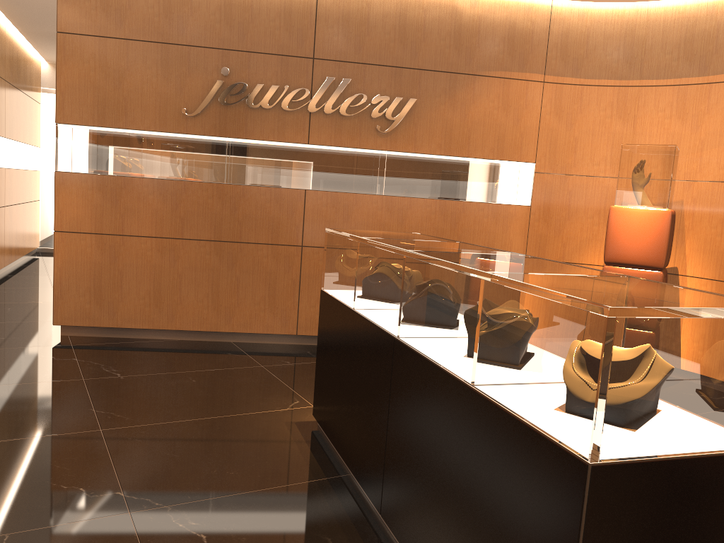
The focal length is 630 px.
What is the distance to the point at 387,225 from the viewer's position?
5.81m

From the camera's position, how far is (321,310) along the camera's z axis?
379cm

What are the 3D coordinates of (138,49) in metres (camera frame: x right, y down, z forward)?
(-1.90, -1.88, 5.33)

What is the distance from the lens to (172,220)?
5.55m

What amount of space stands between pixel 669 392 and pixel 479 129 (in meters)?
4.59

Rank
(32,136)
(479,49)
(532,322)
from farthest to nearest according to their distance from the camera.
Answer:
1. (32,136)
2. (479,49)
3. (532,322)

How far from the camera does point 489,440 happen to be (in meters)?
1.89

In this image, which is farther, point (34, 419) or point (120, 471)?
point (34, 419)

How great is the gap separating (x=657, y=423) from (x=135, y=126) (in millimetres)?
4985

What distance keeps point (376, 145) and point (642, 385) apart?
14.7 feet

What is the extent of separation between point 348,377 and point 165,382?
1854mm

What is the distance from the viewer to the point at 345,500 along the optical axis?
2.96 m

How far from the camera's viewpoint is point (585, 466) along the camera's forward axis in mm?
1476

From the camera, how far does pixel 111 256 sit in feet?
18.1

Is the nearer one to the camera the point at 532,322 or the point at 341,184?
the point at 532,322

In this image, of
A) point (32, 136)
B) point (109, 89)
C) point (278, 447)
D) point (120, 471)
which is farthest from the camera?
point (32, 136)

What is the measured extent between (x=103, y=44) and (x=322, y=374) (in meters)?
3.55

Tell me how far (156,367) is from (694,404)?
412 cm

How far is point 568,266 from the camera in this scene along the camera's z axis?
239 cm

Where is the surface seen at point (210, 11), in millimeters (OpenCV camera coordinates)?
(-1298, -2224, 5367)

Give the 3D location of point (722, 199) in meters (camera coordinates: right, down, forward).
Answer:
(3.04, -0.61, 5.30)

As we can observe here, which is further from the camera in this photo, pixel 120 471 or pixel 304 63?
pixel 304 63

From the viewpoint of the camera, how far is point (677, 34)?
5517mm
